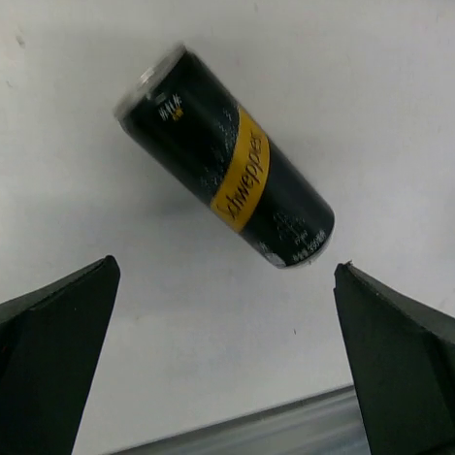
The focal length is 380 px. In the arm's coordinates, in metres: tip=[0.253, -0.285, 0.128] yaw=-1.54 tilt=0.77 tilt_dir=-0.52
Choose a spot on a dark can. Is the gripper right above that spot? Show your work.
Dark can: pixel (179, 113)
Where the gripper would land: (154, 212)
Gap right in the picture ≈ 0.001 m
Gap up in the picture ≈ 0.061 m
Picture right, in the arm's axes = (cos(yaw), sin(yaw)) = (cos(-1.54), sin(-1.54)) = (0.031, -1.000)
Picture up, in the arm's axes = (-sin(yaw), cos(yaw)) = (1.000, 0.031)
Move = gap right × picture right + gap up × picture up = 0.001 × (0.031, -1.000) + 0.061 × (1.000, 0.031) = (0.061, 0.001) m
New position = tip + move = (0.253, -0.285) + (0.061, 0.001) = (0.314, -0.284) m
Length of the move = √(0.061² + 0.001²) = 0.061 m
Lined up (within 0.02 m)? 0.061 ≥ 0.02, so no
